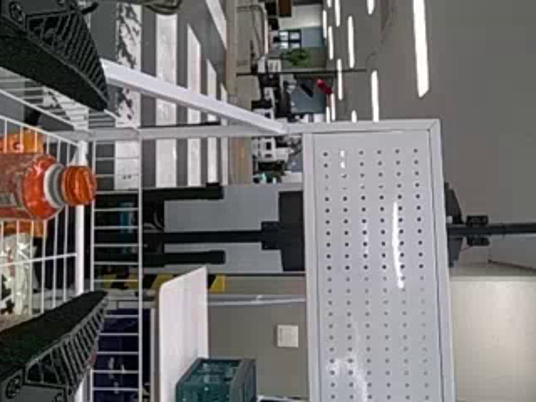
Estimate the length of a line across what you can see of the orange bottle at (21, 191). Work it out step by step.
Physical size ≈ 5.8 cm
Opposite edges: (21, 154), (21, 218)
Size in the image = 218 - 154 = 64 px
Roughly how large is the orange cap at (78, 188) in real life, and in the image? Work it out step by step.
Physical size ≈ 3.4 cm
Opposite edges: (78, 166), (78, 203)
Size in the image = 203 - 166 = 37 px
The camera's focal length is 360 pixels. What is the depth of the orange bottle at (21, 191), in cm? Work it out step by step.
Distance from the camera = focal length · physical size / size in the image = 360 · 5.8 / 64 = 32.6 cm
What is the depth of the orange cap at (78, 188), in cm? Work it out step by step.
Distance from the camera = focal length · physical size / size in the image = 360 · 3.4 / 37 = 33.1 cm
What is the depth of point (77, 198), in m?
0.333
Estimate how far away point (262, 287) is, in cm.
215.5
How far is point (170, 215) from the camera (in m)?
2.341
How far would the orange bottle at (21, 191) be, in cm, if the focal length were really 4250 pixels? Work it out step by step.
Distance from the camera = focal length · physical size / size in the image = 4250 · 5.8 / 64 = 385.2 cm
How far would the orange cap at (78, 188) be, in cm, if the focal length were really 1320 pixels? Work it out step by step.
Distance from the camera = focal length · physical size / size in the image = 1320 · 3.4 / 37 = 121.3 cm
